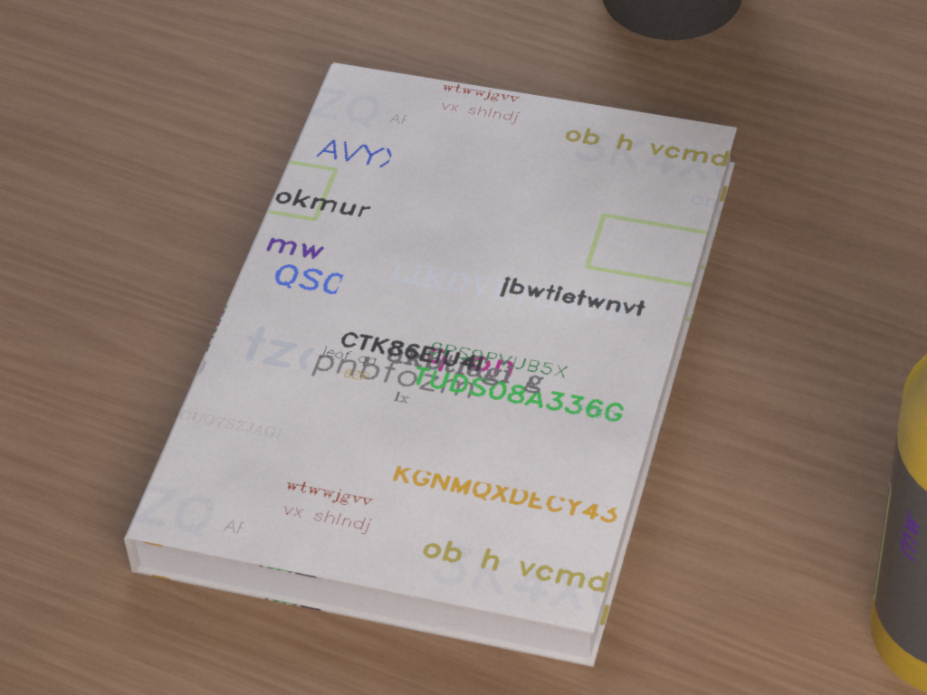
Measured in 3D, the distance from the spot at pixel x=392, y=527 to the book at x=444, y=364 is 2.7 inches.
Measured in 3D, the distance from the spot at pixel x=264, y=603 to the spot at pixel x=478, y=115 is 8.2 inches.
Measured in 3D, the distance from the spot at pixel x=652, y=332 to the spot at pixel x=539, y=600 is 4.4 inches.
